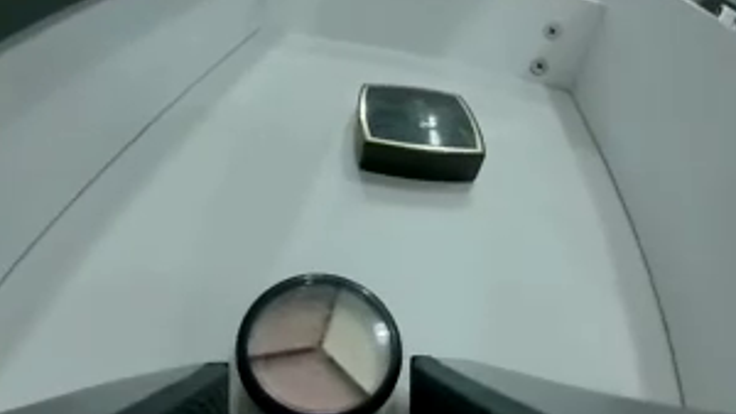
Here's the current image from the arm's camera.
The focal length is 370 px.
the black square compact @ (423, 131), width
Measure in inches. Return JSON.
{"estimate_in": 2.6}
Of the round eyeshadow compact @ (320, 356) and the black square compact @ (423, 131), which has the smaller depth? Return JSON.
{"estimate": "round eyeshadow compact"}
